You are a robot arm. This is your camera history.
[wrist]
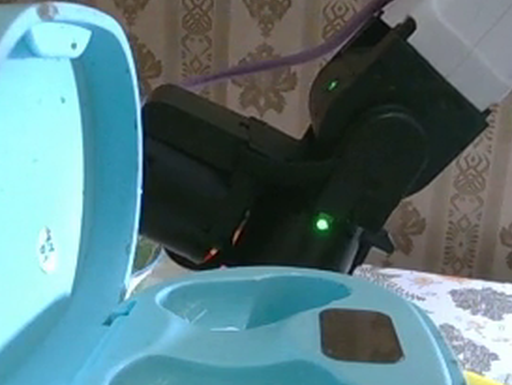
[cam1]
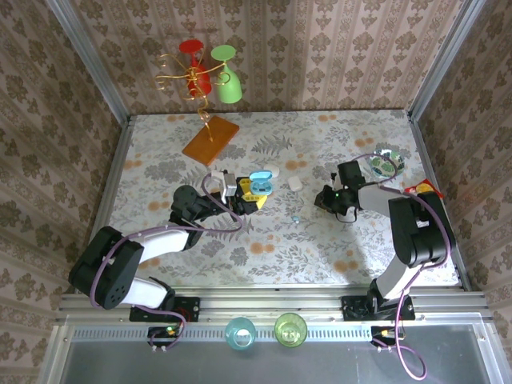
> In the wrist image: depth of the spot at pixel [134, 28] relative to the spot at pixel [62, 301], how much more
64.9 cm
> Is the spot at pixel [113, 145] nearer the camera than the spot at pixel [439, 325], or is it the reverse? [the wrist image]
the spot at pixel [113, 145]
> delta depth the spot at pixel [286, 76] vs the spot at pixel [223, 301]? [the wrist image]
62.9 cm
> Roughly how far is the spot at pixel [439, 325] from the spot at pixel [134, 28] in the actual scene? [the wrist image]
41.2 cm
